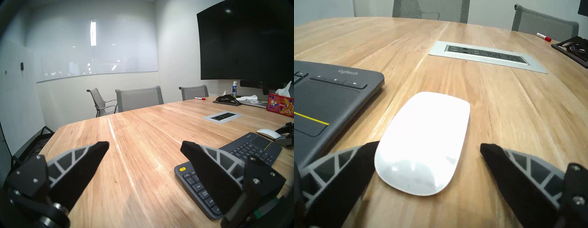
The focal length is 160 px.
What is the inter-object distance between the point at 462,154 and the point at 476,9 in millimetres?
2613

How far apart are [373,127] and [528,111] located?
0.172 metres

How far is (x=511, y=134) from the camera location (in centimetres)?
14.7

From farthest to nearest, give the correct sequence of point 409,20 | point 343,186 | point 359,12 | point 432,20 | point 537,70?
point 359,12, point 432,20, point 409,20, point 537,70, point 343,186

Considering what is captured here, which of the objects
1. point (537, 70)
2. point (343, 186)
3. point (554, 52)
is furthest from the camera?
point (554, 52)

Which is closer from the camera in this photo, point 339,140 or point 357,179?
point 357,179

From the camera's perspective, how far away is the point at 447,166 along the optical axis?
9.8 cm

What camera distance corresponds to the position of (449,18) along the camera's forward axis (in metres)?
0.821

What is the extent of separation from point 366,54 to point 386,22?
0.453 meters

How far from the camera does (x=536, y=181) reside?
67mm

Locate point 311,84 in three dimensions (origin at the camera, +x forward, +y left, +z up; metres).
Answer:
(0.145, 0.142, 0.031)

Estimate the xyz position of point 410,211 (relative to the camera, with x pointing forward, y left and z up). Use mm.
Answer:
(86, 17, -57)

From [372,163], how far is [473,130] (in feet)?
0.298

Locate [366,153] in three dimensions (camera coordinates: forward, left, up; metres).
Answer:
(0.088, 0.045, -0.024)

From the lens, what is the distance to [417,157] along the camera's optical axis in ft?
0.321

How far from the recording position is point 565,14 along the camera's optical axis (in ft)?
6.203

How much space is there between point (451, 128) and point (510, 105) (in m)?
0.104

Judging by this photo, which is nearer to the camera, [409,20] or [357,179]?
[357,179]

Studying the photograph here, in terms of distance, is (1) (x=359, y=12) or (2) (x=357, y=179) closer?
(2) (x=357, y=179)

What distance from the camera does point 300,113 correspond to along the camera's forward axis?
11.5cm

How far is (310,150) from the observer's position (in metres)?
0.093

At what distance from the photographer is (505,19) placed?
2.138 m

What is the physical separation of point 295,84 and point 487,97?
23.1 centimetres
